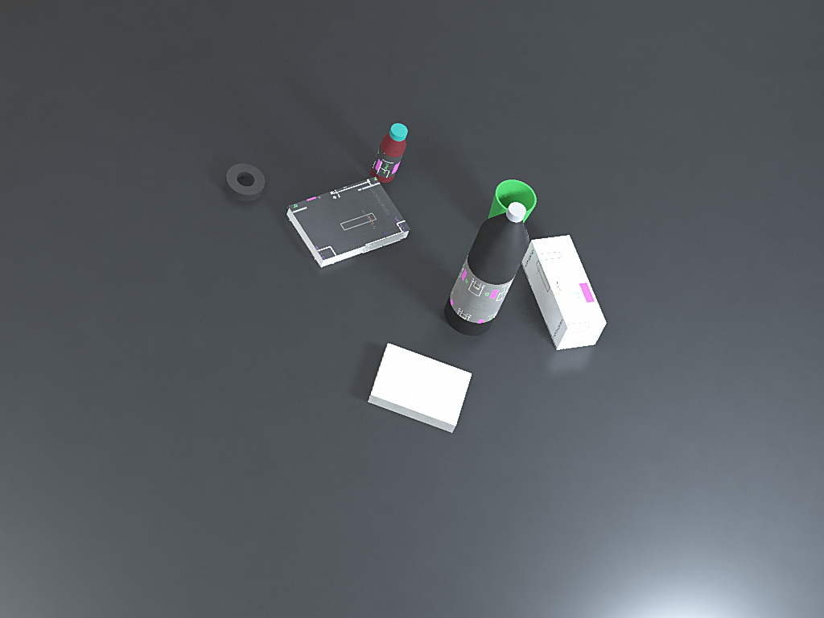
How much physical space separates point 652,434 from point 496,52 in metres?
0.855

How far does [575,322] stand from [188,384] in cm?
69.2

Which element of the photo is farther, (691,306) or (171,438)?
(691,306)

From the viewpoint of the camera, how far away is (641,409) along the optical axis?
512.5 centimetres

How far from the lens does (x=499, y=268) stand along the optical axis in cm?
496.4

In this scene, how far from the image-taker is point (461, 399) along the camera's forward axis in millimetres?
5010

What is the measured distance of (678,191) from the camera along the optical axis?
5437mm

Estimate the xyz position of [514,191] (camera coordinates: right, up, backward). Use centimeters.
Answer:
(18.2, 20.9, -522.0)

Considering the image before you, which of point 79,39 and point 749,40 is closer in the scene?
point 79,39

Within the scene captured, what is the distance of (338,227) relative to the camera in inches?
203.01

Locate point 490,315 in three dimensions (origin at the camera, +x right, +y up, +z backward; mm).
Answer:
(135, -10, -5084)

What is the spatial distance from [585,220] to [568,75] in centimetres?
34.0

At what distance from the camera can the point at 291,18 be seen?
214.26 inches

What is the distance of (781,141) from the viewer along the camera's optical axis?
557.4 cm

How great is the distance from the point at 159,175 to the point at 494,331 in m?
0.646

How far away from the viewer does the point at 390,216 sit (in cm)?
520.0

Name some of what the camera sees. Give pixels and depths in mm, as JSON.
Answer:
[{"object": "box", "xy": [563, 292], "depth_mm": 5142}]
